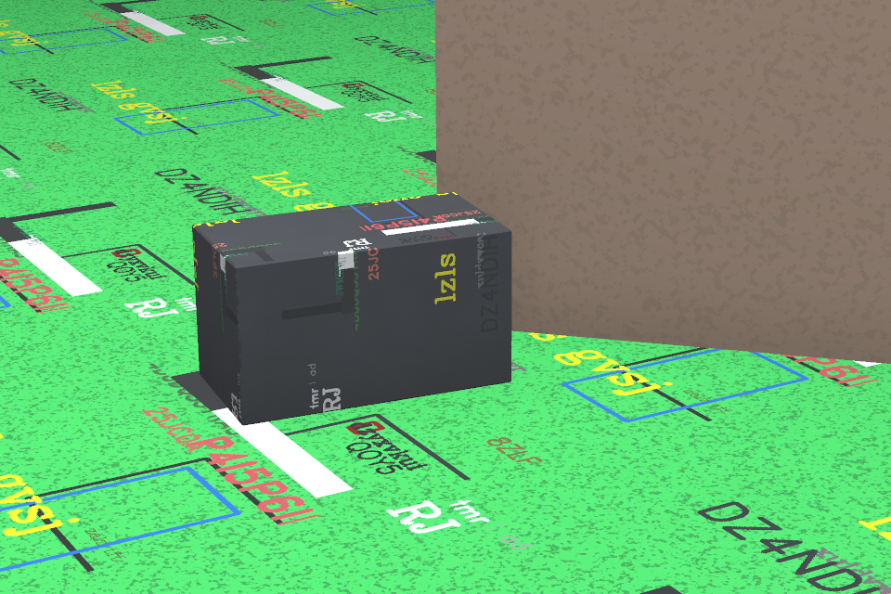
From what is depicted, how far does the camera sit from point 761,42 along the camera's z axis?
908mm

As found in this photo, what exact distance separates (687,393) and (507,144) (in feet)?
0.475

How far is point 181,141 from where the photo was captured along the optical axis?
1319 millimetres

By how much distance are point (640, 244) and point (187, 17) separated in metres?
0.822

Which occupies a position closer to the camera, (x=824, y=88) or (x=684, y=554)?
(x=684, y=554)

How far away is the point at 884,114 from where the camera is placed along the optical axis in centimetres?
90.4

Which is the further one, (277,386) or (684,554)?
(277,386)

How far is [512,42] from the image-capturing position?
93.8 cm

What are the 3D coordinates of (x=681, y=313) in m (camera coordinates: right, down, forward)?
(0.110, 0.008, 0.959)

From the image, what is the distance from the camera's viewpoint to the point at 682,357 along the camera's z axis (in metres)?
0.950

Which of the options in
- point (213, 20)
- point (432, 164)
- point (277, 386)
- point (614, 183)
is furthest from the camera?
point (213, 20)

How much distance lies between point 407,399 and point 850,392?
19.5cm

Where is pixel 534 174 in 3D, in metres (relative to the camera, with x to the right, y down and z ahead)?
(0.041, -0.057, 0.956)

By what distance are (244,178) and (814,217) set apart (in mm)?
423

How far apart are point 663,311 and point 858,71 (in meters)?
0.145

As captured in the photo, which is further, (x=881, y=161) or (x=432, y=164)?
(x=432, y=164)

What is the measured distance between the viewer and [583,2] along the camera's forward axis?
3.031ft

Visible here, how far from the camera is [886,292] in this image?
0.930m

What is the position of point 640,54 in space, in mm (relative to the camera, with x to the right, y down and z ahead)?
(88, -109, 925)

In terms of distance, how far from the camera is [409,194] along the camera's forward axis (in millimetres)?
1203

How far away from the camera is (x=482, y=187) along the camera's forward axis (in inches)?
38.00

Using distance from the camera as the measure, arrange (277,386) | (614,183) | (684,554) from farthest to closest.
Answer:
(614,183), (277,386), (684,554)

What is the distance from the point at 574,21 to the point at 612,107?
0.042m
